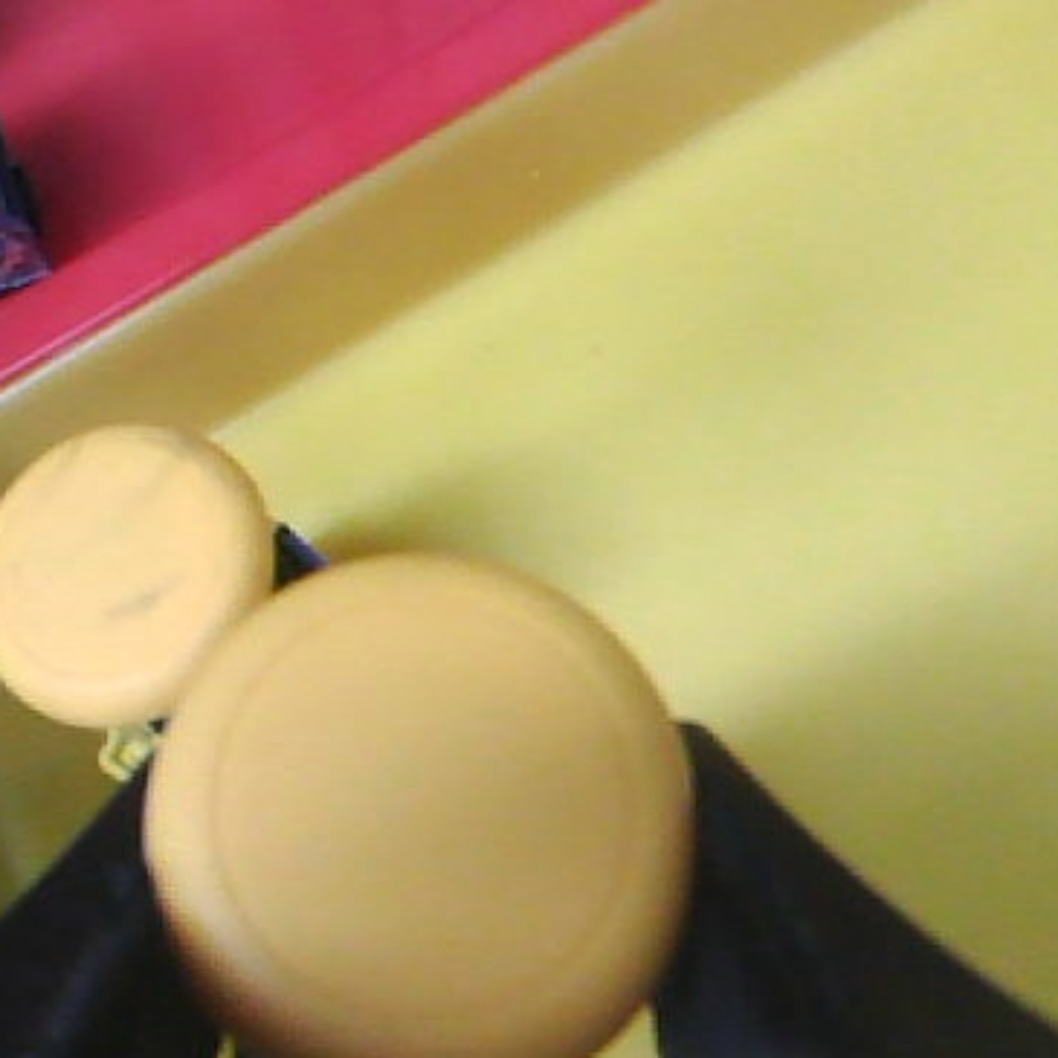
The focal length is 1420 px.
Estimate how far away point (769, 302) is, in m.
0.254
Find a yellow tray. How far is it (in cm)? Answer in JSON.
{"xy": [871, 320], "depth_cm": 25.0}
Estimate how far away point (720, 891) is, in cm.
8.8
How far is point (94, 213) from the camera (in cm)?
28.7
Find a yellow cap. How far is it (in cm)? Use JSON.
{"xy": [418, 804], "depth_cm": 9.4}
